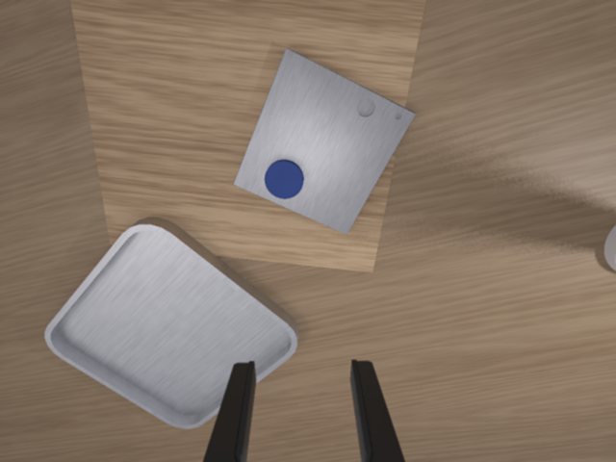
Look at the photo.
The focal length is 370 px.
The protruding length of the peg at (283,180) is 0.8 cm.
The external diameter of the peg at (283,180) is 4.1 cm.
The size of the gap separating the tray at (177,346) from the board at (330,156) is 8.9 cm.
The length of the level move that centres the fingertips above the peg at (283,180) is 4.4 cm.
